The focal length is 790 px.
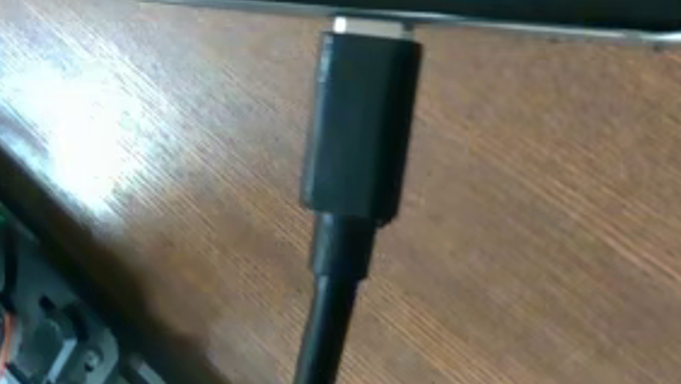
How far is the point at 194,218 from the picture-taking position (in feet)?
1.179

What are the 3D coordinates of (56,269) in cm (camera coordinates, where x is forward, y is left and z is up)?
(36.1, 13.3, -3.6)

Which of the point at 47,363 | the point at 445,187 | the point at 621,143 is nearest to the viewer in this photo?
the point at 621,143

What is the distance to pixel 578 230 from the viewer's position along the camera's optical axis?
0.289 metres

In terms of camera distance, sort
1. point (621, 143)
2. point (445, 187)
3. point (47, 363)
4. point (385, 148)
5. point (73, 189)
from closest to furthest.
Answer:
point (385, 148) < point (621, 143) < point (445, 187) < point (47, 363) < point (73, 189)

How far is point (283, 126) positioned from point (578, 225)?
0.131 metres

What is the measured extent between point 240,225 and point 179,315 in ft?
0.170

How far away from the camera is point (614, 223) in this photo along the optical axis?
284 mm

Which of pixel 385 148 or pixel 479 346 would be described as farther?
pixel 479 346

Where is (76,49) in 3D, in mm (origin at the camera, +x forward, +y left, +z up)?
(399, 137, 74)

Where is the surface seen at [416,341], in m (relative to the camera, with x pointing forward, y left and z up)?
(0.311, -0.030, -0.059)

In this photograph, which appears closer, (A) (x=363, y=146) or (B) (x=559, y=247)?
(A) (x=363, y=146)

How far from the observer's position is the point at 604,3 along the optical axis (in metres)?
0.070

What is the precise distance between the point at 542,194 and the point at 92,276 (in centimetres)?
21.9

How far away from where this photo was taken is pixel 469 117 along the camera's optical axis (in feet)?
1.014

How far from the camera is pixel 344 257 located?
8.7 cm

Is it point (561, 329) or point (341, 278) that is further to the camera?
point (561, 329)

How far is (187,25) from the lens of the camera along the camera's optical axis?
37.0 cm

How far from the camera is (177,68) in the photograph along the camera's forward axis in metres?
0.371

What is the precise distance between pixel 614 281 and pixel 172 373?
19.0cm

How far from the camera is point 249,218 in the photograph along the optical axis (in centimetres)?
34.7

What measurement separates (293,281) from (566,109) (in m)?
0.131

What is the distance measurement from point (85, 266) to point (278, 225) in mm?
111
